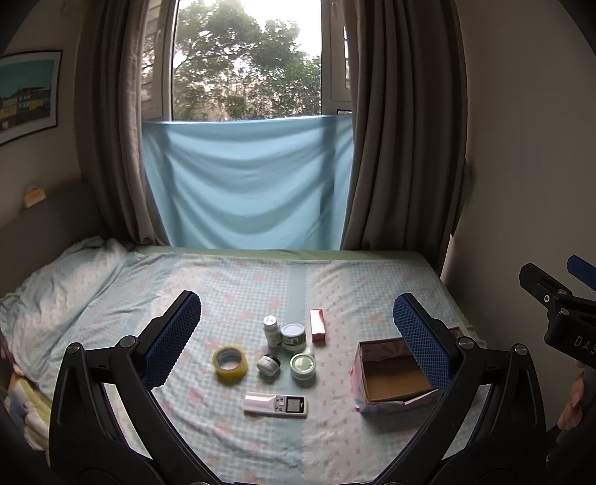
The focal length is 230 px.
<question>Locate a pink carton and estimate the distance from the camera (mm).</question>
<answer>(317, 325), 668 mm</answer>
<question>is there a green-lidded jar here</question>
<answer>Yes</answer>
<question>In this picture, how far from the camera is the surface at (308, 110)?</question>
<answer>1063 mm</answer>
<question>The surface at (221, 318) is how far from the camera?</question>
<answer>711 mm</answer>
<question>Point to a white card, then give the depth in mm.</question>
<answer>Not in the image</answer>
